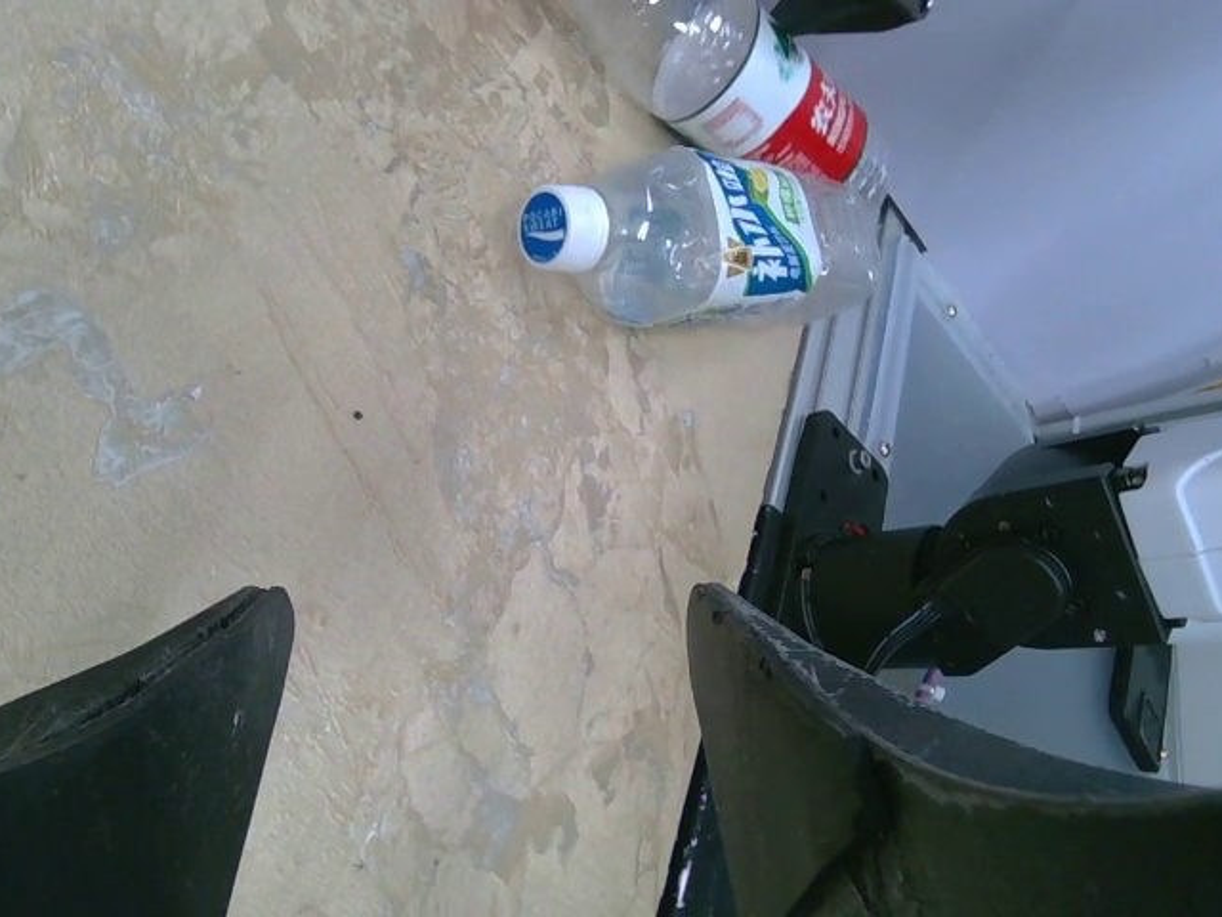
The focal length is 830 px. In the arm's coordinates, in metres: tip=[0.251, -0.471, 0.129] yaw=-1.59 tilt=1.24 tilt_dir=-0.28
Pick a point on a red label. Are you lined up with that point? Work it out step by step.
Red label: at (816, 144)
Going straight down, the gripper lands at: (254, 645)
Error right in the picture ~ 0.222 m
Error up in the picture ~ 0.243 m
Picture right, in the arm's axes = (cos(yaw), sin(yaw)) = (cos(-1.59), sin(-1.59)) = (-0.019, -1.000)
Picture up, in the arm's axes = (-sin(yaw), cos(yaw)) = (1.000, -0.019)
Move = error right * picture right + error up * picture up = 0.222 * (-0.019, -1.000) + 0.243 * (1.000, -0.019) = (0.239, -0.227) m
Target = tip + move = (0.251, -0.471) + (0.239, -0.227) = (0.490, -0.698) m
Distance to move = sqrt(0.239**2 + (-0.227)**2) = 0.330 m
Lined up (within 0.02 m)? 0.330 >= 0.02, so no
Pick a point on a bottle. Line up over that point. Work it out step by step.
Bottle: at (703, 237)
Going straight down, the gripper lands at: (254, 645)
Error right in the picture ~ 0.130 m
Error up in the picture ~ 0.154 m
Picture right, in the arm's axes = (cos(yaw), sin(yaw)) = (cos(-1.59), sin(-1.59)) = (-0.019, -1.000)
Picture up, in the arm's axes = (-sin(yaw), cos(yaw)) = (1.000, -0.019)
Move = error right * picture right + error up * picture up = 0.130 * (-0.019, -1.000) + 0.154 * (1.000, -0.019) = (0.152, -0.133) m
Target = tip + move = (0.251, -0.471) + (0.152, -0.133) = (0.403, -0.604) m
Distance to move = sqrt(0.152**2 + (-0.133)**2) = 0.202 m
Lined up before the move (within 0.02 m)? 0.202 >= 0.02, so no
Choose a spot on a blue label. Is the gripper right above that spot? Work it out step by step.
Blue label: at (547, 211)
Going straight down, the gripper lands at: (254, 645)
Error right in the picture ~ 0.074 m
Error up in the picture ~ 0.153 m
Picture right, in the arm's axes = (cos(yaw), sin(yaw)) = (cos(-1.59), sin(-1.59)) = (-0.019, -1.000)
Picture up, in the arm's axes = (-sin(yaw), cos(yaw)) = (1.000, -0.019)
Move = error right * picture right + error up * picture up = 0.074 * (-0.019, -1.000) + 0.153 * (1.000, -0.019) = (0.152, -0.077) m
Target = tip + move = (0.251, -0.471) + (0.152, -0.077) = (0.403, -0.548) m
Distance to move = sqrt(0.152**2 + (-0.077)**2) = 0.170 m
Lined up (within 0.02 m)? 0.170 >= 0.02, so no
